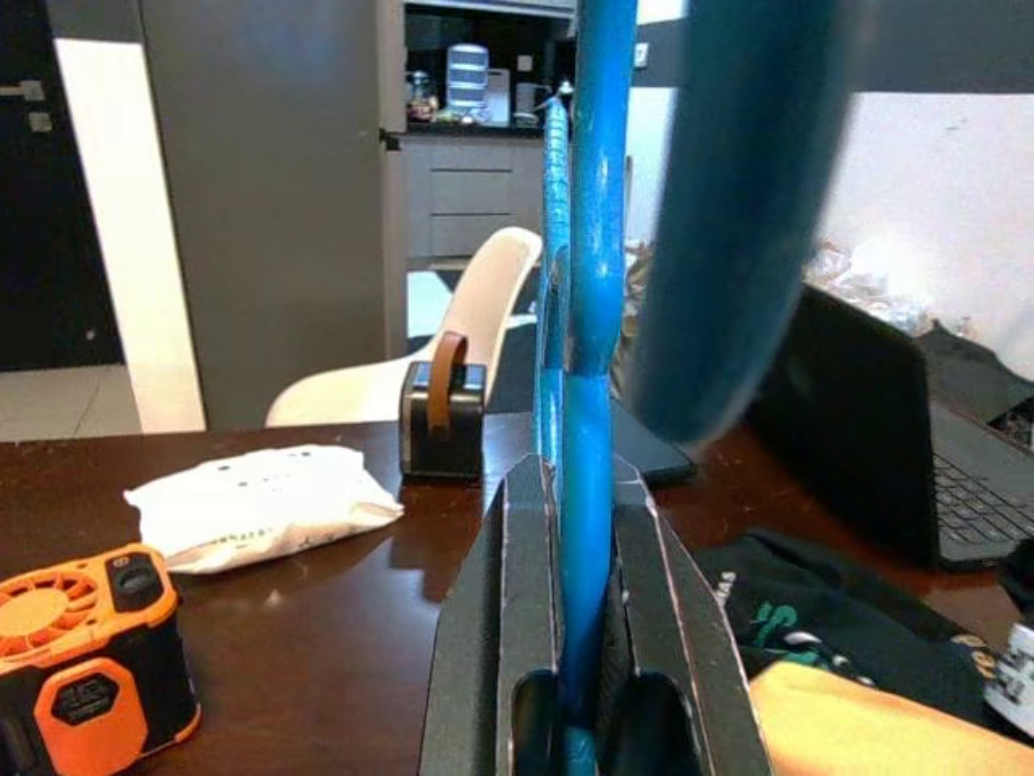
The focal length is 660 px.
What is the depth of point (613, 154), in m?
0.073
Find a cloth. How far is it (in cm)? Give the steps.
Position in the image: (264, 505)
Endpoints: (140, 533), (373, 478)
Size in pixels = sqrt((373 - 140)**2 + (533 - 478)**2) = 239 px
Actual size ~ 15.6 cm
Depth = focal length * actual size / size in pixels = 660 * 15.6 / 239 = 43.1 cm
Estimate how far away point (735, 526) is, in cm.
51.8
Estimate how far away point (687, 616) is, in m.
0.072
